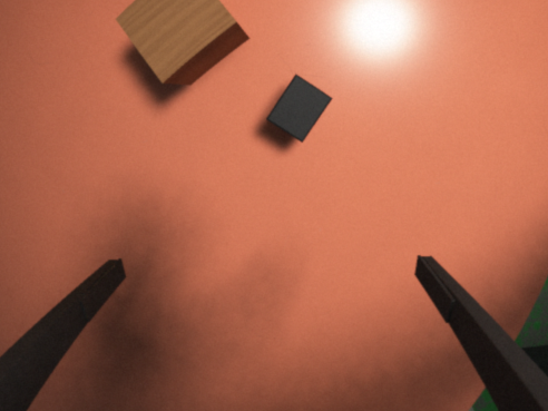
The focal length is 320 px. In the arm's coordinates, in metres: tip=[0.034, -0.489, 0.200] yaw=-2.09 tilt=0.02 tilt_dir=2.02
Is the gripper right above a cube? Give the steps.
Cube: at (180, 27)
Where the gripper would land: (281, 171)
Error right in the image ≈ -0.054 m
Error up in the image ≈ 0.103 m
Image right, in the arm's axes = (cos(yaw), sin(yaw)) = (cos(-2.09), sin(-2.09)) = (-0.496, -0.868)
Image up, in the arm's axes = (-sin(yaw), cos(yaw)) = (0.868, -0.496)
Move = error right × image right + error up × image up = -0.054 × (-0.496, -0.868) + 0.103 × (0.868, -0.496) = (0.116, -0.004) m
Target = tip + move = (0.034, -0.489) + (0.116, -0.004) = (0.150, -0.493) m
Length of the move = √(0.116² + (-0.004)²) = 0.116 m
Lined up (within 0.02 m)? 0.116 ≥ 0.02, so no
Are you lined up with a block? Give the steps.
Block: at (299, 108)
Where the gripper would land: (281, 171)
Error right in the image ≈ 0.013 m
Error up in the image ≈ 0.049 m
Image right, in the arm's axes = (cos(yaw), sin(yaw)) = (cos(-2.09), sin(-2.09)) = (-0.496, -0.868)
Image up, in the arm's axes = (-sin(yaw), cos(yaw)) = (0.868, -0.496)
Move = error right × image right + error up × image up = 0.013 × (-0.496, -0.868) + 0.049 × (0.868, -0.496) = (0.036, -0.036) m
Target = tip + move = (0.034, -0.489) + (0.036, -0.036) = (0.070, -0.525) m
Length of the move = √(0.036² + (-0.036)²) = 0.051 m
Lined up (within 0.02 m)? 0.051 ≥ 0.02, so no
